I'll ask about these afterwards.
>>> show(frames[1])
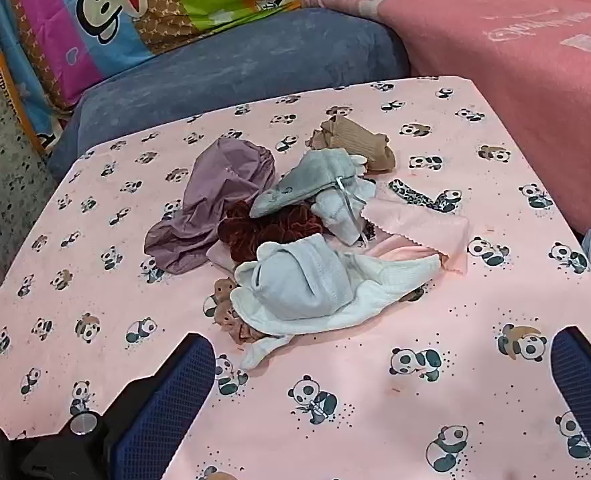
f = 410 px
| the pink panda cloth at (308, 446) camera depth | 24.3 cm |
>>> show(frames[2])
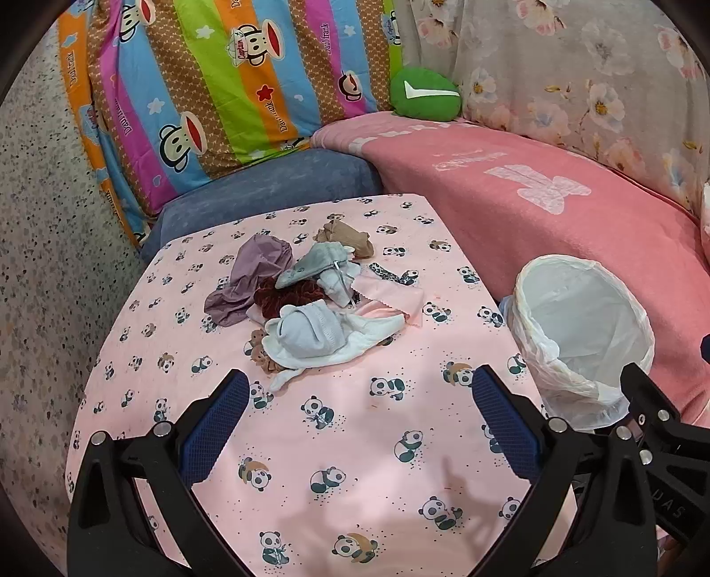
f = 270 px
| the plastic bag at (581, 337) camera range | 38.3 cm |
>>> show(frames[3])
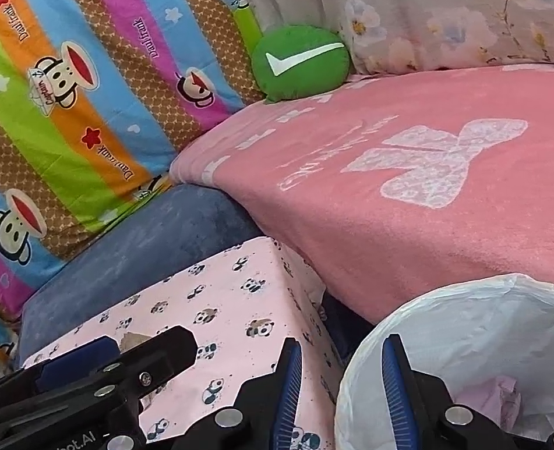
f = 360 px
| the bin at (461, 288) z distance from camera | 29.5 cm |
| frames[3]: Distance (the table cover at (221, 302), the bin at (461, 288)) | 30.7 cm |
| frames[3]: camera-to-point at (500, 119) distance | 48.8 cm |
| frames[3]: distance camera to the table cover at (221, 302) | 47.6 cm |
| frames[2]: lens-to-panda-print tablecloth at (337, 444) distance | 22.4 cm |
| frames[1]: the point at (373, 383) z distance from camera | 26.2 cm |
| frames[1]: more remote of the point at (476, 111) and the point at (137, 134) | the point at (137, 134) |
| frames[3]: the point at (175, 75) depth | 110.3 cm |
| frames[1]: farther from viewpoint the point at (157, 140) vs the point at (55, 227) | the point at (157, 140) |
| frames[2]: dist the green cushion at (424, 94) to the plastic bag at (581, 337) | 119.4 cm |
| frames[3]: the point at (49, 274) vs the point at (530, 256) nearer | the point at (530, 256) |
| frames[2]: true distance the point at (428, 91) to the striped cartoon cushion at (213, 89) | 93.4 cm |
